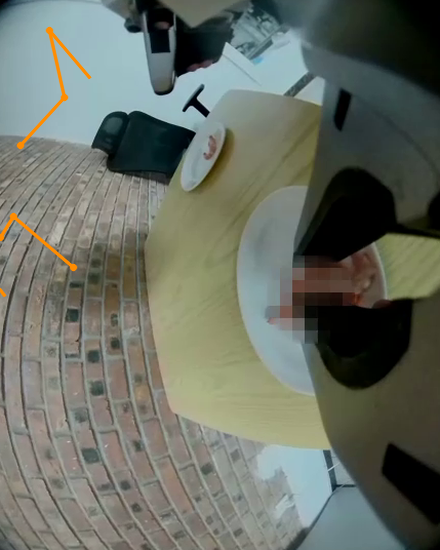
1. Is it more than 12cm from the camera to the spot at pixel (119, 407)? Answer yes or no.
Yes.
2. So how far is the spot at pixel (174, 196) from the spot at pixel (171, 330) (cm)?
34.3cm.
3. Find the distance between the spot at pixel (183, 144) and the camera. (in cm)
93.0cm.
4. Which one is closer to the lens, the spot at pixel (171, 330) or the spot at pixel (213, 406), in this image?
The spot at pixel (213, 406).
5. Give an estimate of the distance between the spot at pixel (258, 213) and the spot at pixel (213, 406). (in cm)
28.7cm.
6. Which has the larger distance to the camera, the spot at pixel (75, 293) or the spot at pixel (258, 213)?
The spot at pixel (75, 293).
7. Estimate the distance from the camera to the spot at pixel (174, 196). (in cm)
38.2cm.
